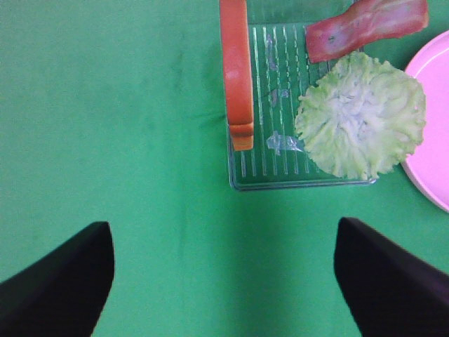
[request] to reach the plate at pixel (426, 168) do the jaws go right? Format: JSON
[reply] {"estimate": true}
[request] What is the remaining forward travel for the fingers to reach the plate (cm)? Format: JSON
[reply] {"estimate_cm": 22.2}
